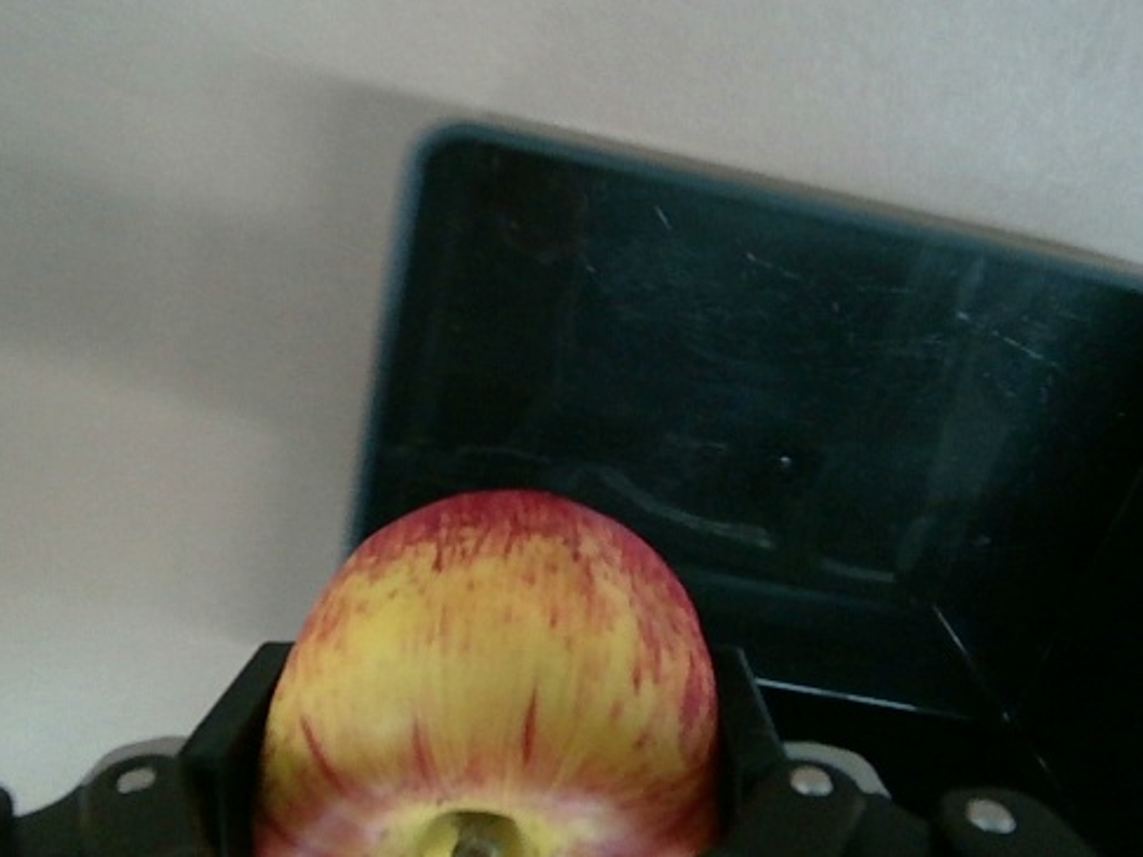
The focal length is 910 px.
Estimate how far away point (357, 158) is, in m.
0.326
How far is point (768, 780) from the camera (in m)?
0.113
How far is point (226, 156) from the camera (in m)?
0.325
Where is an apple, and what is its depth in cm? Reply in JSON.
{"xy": [489, 740], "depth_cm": 11.2}
